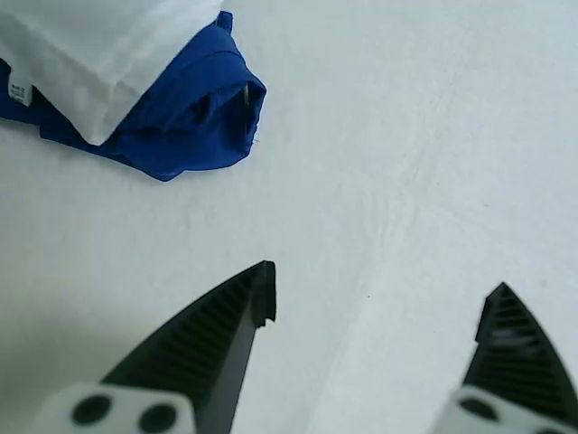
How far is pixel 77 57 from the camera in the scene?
0.202 meters

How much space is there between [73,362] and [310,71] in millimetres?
245

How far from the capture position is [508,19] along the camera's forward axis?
31.2 cm

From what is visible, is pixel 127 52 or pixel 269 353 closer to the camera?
pixel 127 52

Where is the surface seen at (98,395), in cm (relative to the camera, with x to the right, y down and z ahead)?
(-3.7, 3.3, 7.5)

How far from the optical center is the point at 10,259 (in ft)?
0.826

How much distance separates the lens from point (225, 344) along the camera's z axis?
95mm

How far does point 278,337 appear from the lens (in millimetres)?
277

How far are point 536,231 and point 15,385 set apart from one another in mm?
371

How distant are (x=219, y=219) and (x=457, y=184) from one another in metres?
0.174

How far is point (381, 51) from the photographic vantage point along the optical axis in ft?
0.966

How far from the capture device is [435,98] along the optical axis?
30.0 cm

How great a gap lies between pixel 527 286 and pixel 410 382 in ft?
0.376

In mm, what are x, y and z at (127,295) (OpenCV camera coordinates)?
(-110, 50, 262)

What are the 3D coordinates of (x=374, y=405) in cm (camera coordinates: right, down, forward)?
(5.3, 13.1, 28.6)

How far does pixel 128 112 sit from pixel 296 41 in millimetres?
128

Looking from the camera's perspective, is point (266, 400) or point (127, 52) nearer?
point (127, 52)

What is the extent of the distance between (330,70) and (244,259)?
145mm

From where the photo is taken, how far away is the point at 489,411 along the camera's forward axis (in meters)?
0.073

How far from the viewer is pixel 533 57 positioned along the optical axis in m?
0.314

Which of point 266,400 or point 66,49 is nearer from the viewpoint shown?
point 66,49
